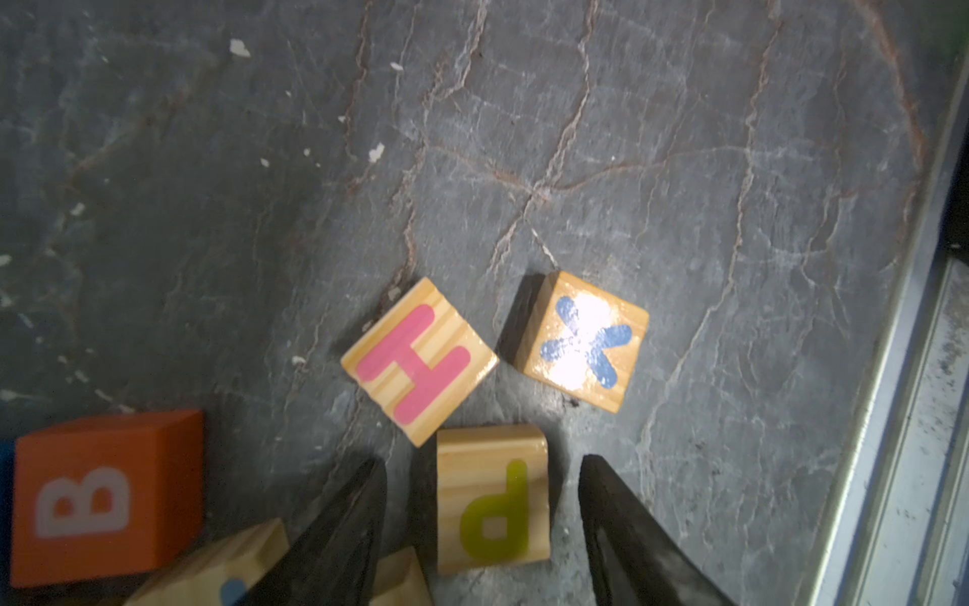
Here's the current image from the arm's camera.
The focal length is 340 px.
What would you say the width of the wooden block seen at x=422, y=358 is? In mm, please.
~29 millimeters.
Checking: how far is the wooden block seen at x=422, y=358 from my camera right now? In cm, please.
~8.7 centimeters.
